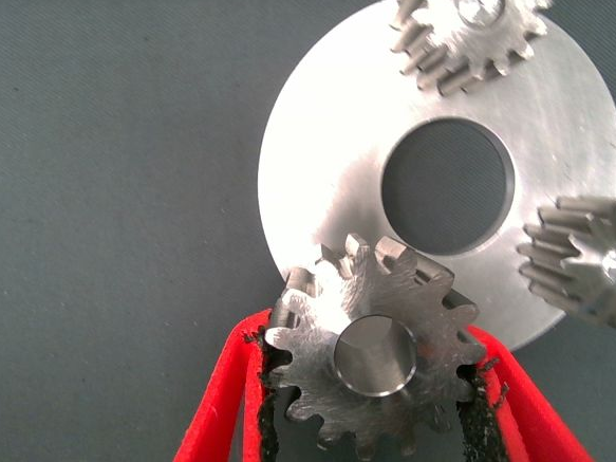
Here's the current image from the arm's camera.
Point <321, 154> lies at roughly 14.7 centimeters from the camera.
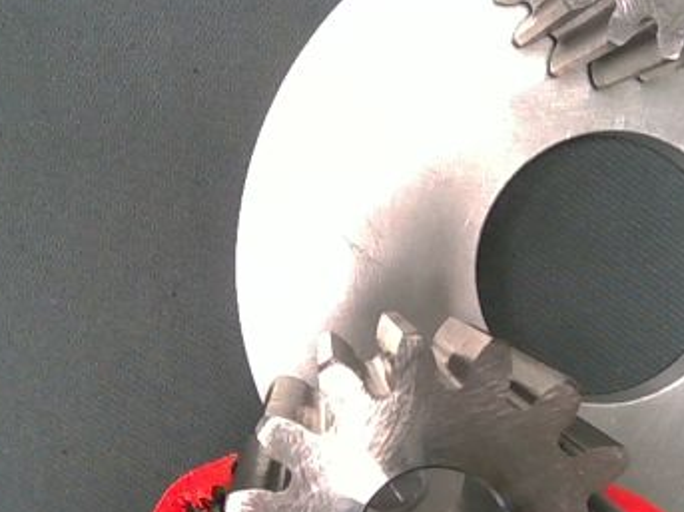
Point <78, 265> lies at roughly 14.7 centimeters from the camera.
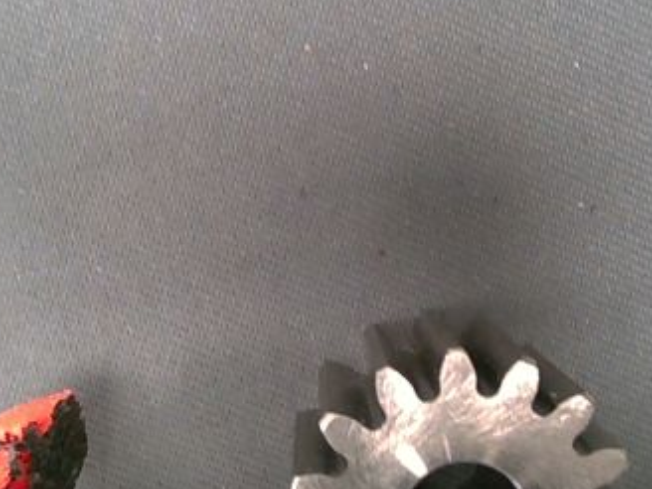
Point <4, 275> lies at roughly 11.4 centimeters from the camera.
